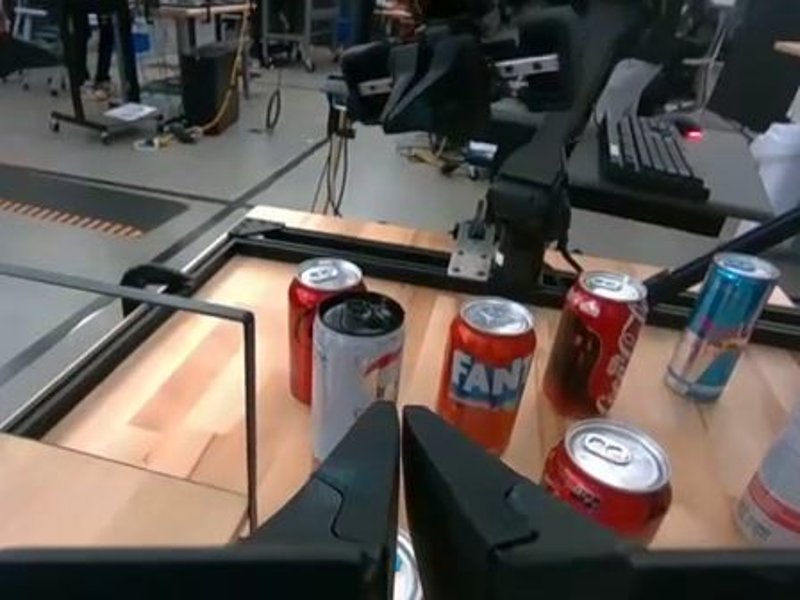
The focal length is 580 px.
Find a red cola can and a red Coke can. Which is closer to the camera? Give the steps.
Red cola can: pixel (606, 304), depth ≈ 46.7 cm
Red Coke can: pixel (606, 474), depth ≈ 29.6 cm
Depths: 29.6 < 46.7
Answer: red Coke can
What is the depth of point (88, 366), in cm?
51.9
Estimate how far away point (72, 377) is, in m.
0.50
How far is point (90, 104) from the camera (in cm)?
435.4
